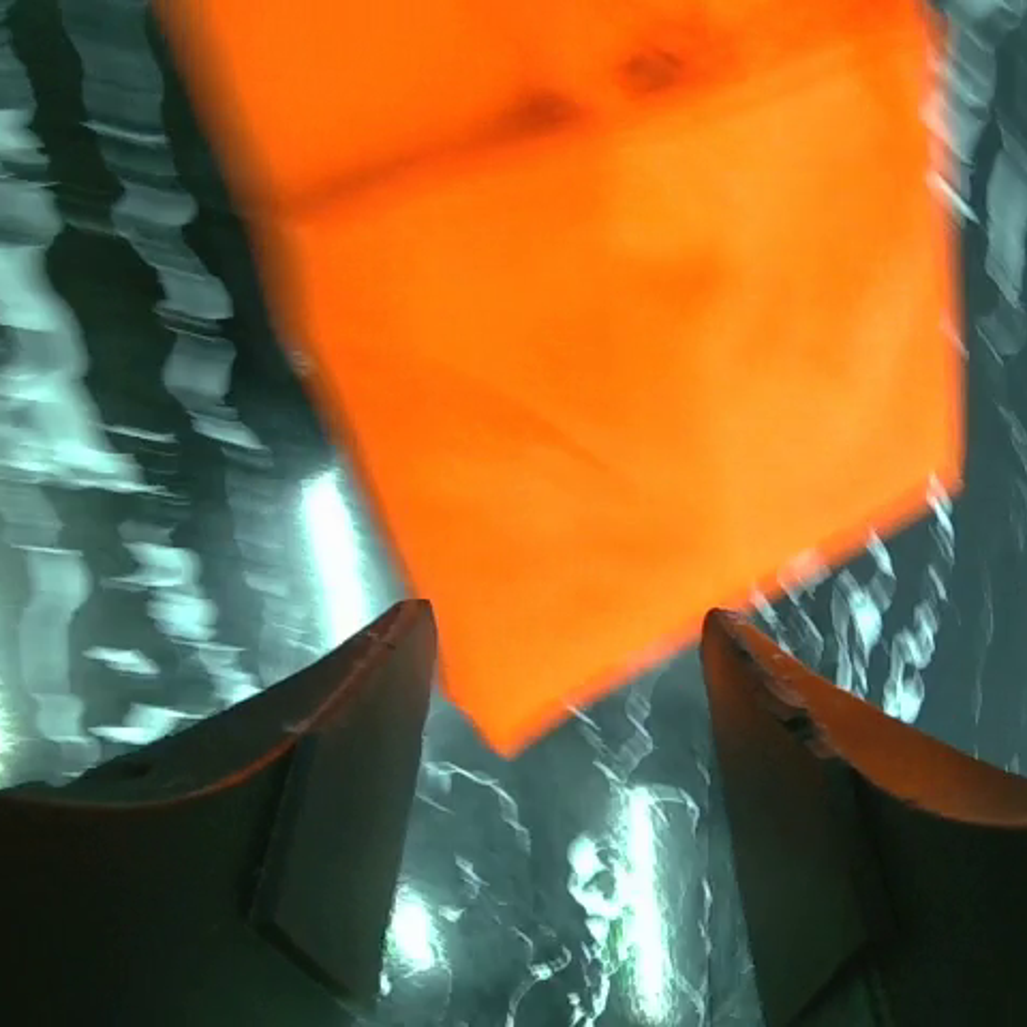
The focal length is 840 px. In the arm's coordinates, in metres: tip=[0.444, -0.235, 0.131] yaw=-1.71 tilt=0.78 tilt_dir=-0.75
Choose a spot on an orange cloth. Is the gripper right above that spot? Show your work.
Orange cloth: at (606, 257)
Going straight down, the gripper lands at: (398, 513)
Offset right in the image ≈ 0.062 m
Offset up in the image ≈ 0.070 m
Image right, in the arm's axes = (cos(yaw), sin(yaw)) = (cos(-1.71), sin(-1.71)) = (-0.139, -0.990)
Image up, in the arm's axes = (-sin(yaw), cos(yaw)) = (0.990, -0.139)
Move = offset right · image right + offset up · image up = 0.062 · (-0.139, -0.990) + 0.070 · (0.990, -0.139) = (0.061, -0.071) m
Goal = tip + move = (0.444, -0.235) + (0.061, -0.071) = (0.505, -0.306) m
Length of the move = √(0.061² + (-0.071)²) = 0.094 m
Lined up (within 0.02 m)? 0.094 ≥ 0.02, so no
